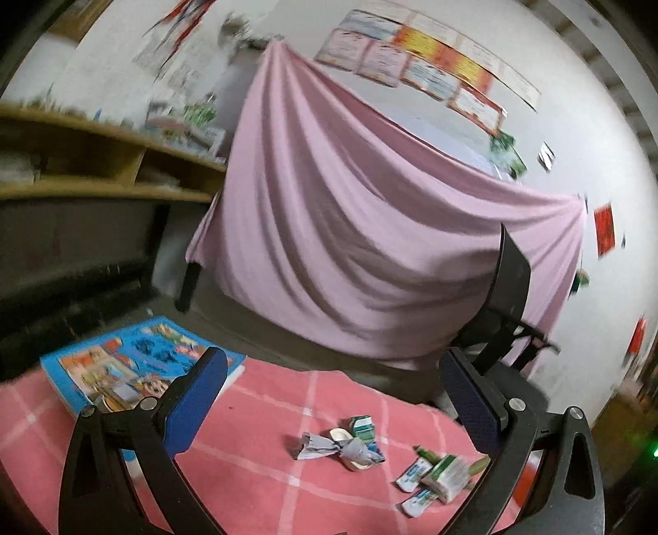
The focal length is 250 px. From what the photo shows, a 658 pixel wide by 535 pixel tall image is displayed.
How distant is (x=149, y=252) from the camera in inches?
39.93

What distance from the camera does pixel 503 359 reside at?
101.1 centimetres

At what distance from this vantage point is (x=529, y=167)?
891 millimetres

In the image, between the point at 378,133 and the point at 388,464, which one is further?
the point at 378,133

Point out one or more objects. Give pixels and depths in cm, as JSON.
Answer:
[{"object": "crumpled wrapper wad", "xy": [341, 446], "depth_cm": 19.8}, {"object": "picture book", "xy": [131, 372], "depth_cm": 16.8}, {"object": "table", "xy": [255, 485], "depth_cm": 13.9}]

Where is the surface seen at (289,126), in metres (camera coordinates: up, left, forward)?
(0.583, 0.155, 0.844)

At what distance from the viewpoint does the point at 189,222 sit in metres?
1.009

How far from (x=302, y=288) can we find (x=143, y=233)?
2.688 feet

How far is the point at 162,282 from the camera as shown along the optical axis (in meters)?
1.076

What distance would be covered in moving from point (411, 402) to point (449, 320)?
0.502 m

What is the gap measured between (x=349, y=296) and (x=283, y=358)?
1.426 ft

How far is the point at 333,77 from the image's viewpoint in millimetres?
826

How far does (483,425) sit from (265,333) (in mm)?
1095

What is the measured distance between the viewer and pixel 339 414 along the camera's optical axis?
26.5 centimetres

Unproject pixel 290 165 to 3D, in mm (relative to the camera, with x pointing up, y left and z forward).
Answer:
(421, 147, 878)

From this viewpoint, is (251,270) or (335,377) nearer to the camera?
(335,377)

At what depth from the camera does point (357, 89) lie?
0.876m

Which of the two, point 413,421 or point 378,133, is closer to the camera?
point 413,421
